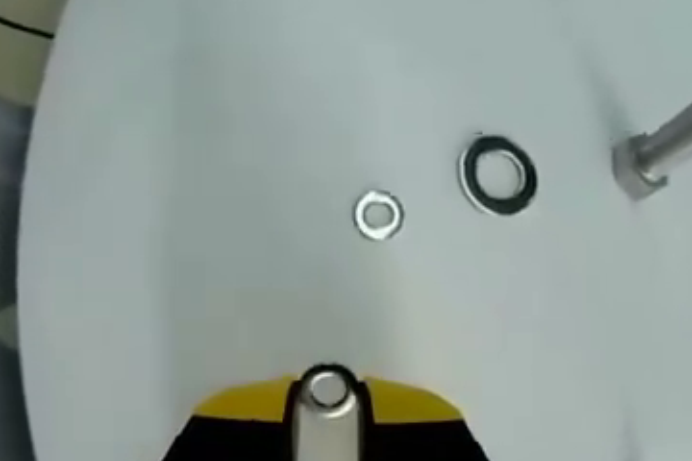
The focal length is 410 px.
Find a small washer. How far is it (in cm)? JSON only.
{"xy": [377, 233], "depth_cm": 15.1}
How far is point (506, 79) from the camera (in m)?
0.169
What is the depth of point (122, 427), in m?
0.133
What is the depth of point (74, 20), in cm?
19.9
